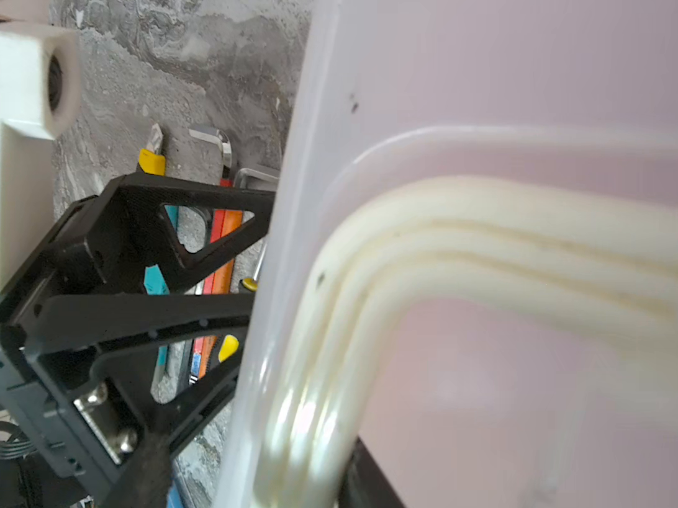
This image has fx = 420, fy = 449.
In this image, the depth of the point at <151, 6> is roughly 31.5 cm.
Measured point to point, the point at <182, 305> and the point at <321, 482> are 6.3 cm apart.
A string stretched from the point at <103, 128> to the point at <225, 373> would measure 35.3 cm.
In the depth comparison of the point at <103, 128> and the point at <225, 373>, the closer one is the point at <225, 373>.
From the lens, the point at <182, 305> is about 12.2 cm away.
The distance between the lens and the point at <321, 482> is 8.6 cm.
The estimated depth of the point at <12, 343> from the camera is 11.0 cm.
